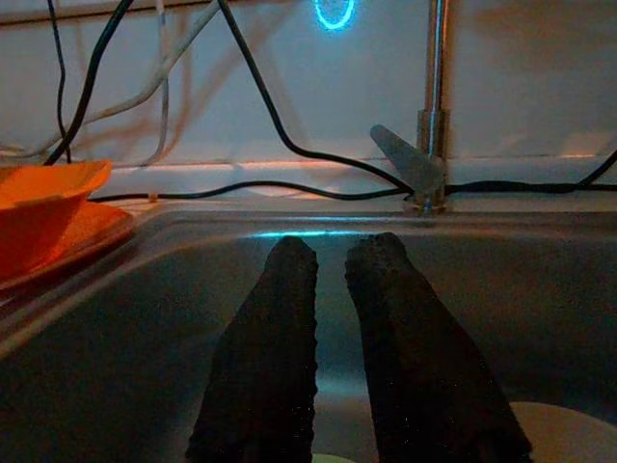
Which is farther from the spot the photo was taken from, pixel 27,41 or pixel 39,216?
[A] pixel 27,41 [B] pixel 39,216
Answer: A
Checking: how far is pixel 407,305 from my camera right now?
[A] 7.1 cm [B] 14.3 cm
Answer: A
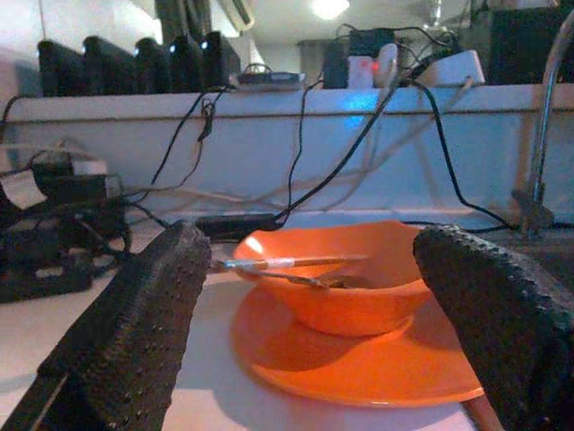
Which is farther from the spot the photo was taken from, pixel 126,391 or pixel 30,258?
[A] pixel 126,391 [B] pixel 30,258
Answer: B
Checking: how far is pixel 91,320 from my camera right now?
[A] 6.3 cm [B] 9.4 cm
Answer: A
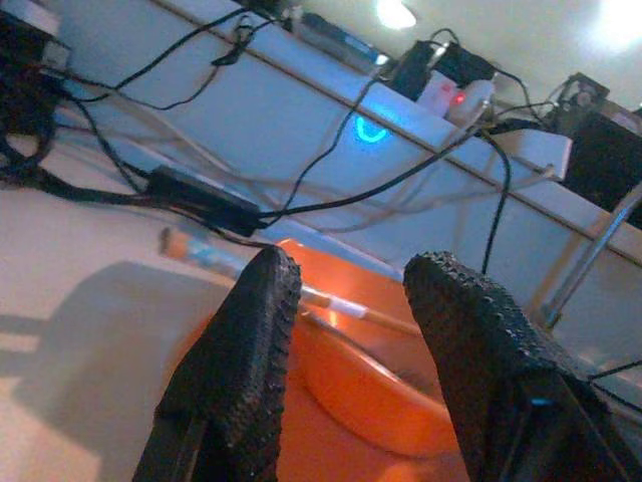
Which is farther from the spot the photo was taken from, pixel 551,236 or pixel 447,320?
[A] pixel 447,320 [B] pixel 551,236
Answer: B
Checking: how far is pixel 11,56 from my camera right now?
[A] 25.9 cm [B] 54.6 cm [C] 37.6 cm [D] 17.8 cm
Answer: C
